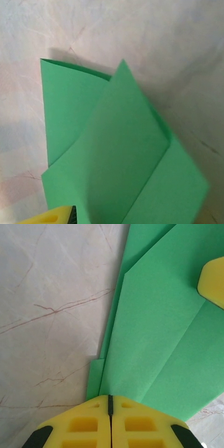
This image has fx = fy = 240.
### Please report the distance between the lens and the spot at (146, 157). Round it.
about 7 cm

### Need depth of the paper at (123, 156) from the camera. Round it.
about 8 cm

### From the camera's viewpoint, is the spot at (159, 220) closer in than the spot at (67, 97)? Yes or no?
yes

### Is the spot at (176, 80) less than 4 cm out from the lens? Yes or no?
no

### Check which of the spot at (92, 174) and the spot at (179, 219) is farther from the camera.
the spot at (92, 174)

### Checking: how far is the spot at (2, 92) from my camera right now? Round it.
about 15 cm

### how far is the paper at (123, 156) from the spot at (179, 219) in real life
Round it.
about 3 cm

